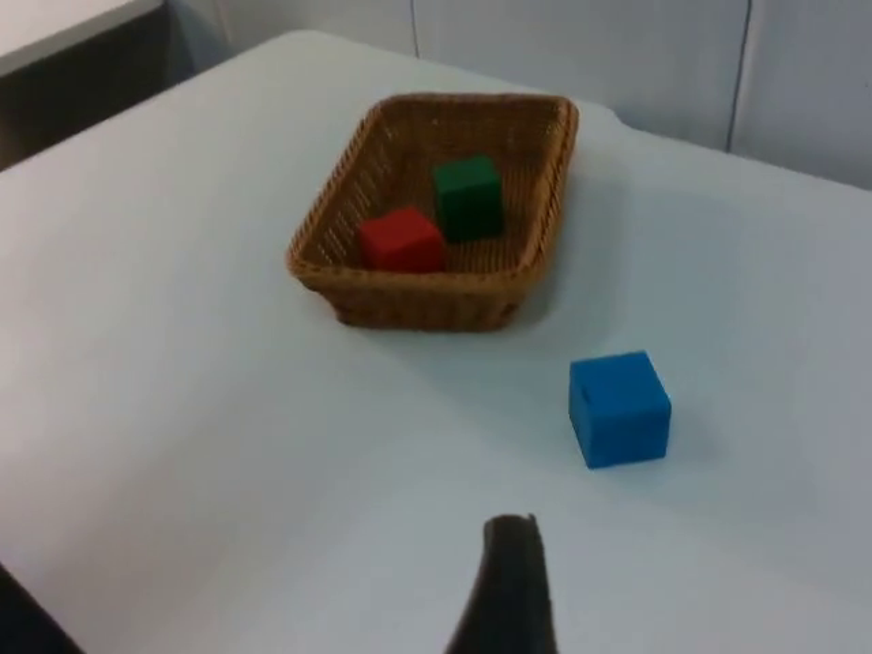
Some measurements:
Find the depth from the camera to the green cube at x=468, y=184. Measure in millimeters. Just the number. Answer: 666
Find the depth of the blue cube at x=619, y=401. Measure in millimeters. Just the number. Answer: 495
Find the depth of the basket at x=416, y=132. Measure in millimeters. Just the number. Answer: 800
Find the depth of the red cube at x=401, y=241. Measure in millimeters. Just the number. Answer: 615
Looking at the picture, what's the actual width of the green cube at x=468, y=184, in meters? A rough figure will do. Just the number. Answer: 0.05
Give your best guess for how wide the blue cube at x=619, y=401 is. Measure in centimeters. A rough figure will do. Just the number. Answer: 6
